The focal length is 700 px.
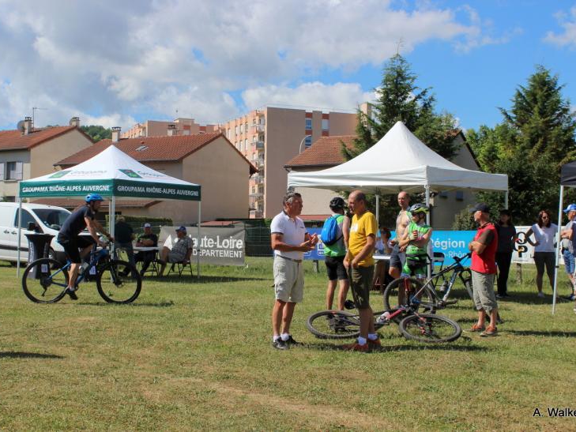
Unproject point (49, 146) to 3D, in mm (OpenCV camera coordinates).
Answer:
(-19970, -5819, 57822)

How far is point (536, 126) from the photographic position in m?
46.0

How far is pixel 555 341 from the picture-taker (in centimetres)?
837

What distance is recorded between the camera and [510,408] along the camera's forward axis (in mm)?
5235

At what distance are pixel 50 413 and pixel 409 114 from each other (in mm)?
37816

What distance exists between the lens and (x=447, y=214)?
162 feet

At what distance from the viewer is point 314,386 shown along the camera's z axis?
582cm

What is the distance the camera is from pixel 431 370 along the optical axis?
21.5 feet

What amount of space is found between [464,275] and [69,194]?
29.7 ft

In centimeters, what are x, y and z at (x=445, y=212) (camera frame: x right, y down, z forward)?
(1110, -28, 4931)

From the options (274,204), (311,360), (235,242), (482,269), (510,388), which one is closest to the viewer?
(510,388)

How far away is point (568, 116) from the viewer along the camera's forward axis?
46.7 meters

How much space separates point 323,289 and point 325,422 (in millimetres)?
9879

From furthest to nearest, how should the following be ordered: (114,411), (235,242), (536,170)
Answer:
(536,170) → (235,242) → (114,411)

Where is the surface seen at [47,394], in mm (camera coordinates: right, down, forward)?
(-1870, 1386, 5360)

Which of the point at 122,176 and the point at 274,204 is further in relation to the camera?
the point at 274,204

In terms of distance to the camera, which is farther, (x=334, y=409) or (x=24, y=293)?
(x=24, y=293)

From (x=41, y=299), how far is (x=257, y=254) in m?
15.0

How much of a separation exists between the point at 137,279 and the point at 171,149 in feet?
143

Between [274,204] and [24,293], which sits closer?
[24,293]

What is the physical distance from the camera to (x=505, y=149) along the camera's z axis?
49.1m

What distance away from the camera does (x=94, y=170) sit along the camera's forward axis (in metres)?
16.4

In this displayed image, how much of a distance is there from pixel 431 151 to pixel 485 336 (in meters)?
8.13
